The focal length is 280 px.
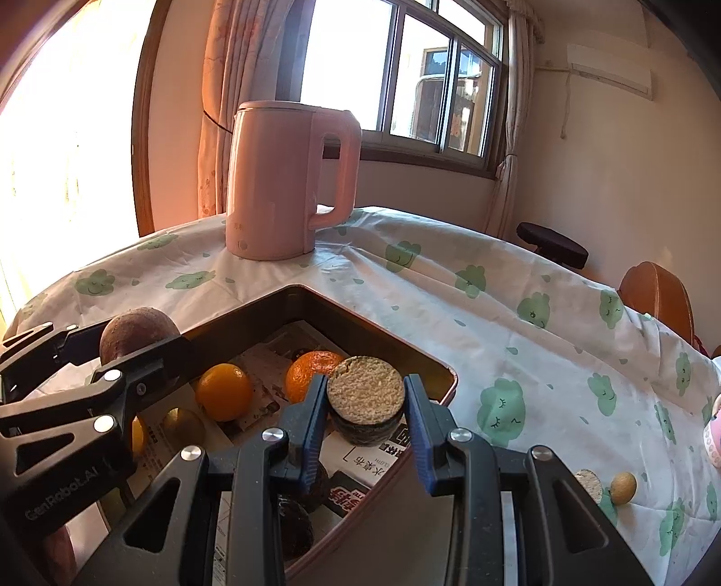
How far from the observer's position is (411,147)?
1368mm

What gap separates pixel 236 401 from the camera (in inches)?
5.82

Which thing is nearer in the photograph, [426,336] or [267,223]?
[426,336]

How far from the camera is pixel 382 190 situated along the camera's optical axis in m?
1.354

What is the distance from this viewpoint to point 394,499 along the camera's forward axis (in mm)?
129

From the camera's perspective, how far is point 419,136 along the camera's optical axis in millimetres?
1425

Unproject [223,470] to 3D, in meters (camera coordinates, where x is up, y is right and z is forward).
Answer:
(-0.047, -0.041, 0.063)

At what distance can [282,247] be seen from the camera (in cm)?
35.5

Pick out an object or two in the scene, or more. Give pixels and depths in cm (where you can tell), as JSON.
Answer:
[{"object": "small tan ball", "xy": [623, 487]}, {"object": "smooth orange", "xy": [224, 391], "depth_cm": 14.5}, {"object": "small golden-brown fruit", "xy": [184, 426], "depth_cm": 12.2}, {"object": "metal tray", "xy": [372, 328], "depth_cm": 18.8}, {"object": "mandarin", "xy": [313, 374]}, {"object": "pink kettle", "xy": [289, 180], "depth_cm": 31.4}]

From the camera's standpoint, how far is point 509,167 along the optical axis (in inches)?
68.89

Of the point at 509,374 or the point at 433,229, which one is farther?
the point at 433,229

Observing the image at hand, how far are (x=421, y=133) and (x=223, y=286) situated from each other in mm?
1635

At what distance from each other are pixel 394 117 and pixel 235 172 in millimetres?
1326

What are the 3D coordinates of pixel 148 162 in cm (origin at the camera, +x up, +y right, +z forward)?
(50.7, -73.7, 62.8)

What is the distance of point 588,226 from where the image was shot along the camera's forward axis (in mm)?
1615

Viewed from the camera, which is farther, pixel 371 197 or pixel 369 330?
pixel 371 197

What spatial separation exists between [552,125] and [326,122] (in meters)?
2.446
